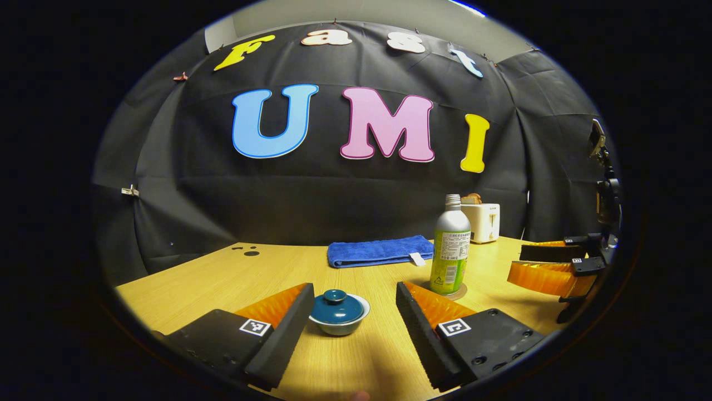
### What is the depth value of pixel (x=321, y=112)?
approx. 0.519 m

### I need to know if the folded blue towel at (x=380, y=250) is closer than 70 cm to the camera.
yes

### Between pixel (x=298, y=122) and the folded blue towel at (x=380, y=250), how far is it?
approx. 0.525 m

